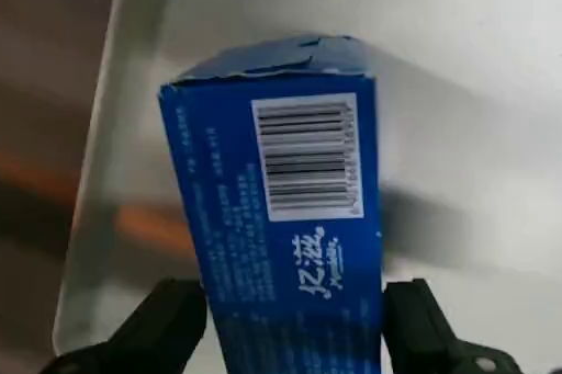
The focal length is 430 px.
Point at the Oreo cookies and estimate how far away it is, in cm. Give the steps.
Position in the image: (280, 251)
Opposite edges: (191, 231), (379, 224)
Size in pixels = sqrt((379 - 191)**2 + (231 - 224)**2) = 188 px
Physical size ~ 5.2 cm
Depth = focal length * physical size / size in pixels = 430 * 5.2 / 188 = 11.9 cm
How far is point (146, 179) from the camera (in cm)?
18.5
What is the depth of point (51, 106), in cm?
17.7
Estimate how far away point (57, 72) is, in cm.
17.1
